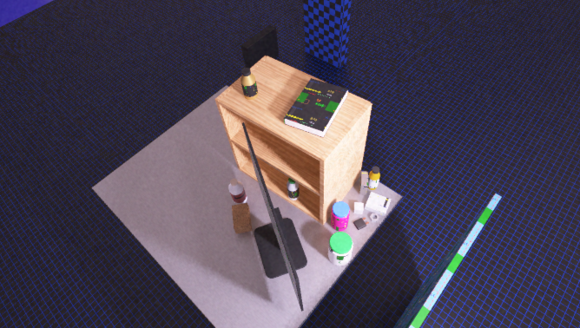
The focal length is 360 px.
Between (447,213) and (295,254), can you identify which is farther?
(447,213)

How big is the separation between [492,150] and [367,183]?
1533 millimetres

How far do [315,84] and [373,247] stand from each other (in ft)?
4.305

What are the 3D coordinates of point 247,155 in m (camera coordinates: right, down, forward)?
(-0.197, -0.039, 1.657)

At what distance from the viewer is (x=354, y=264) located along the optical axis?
216.3 cm

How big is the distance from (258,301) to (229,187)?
1.505 feet

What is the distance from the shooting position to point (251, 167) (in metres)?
1.664

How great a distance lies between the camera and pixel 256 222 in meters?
1.522

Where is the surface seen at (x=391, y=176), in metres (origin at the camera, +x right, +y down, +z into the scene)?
(0.697, 0.086, 2.483)

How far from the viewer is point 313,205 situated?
5.027 feet

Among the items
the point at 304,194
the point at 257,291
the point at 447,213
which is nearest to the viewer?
the point at 257,291

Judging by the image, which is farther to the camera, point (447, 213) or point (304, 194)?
point (447, 213)

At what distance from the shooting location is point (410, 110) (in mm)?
2805

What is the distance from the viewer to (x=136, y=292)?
2148 mm

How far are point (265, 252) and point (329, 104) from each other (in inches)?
25.51

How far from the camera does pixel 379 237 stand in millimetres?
2246

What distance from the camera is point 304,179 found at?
1.340 meters

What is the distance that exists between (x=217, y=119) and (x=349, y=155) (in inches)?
33.43

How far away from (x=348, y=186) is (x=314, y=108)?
47.9 centimetres

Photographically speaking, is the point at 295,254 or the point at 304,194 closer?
the point at 295,254

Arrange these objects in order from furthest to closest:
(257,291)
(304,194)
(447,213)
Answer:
(447,213)
(304,194)
(257,291)

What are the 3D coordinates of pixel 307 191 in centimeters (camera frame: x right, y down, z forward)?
(7.8, 12.0, 157.2)

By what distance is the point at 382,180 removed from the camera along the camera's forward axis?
2472 millimetres
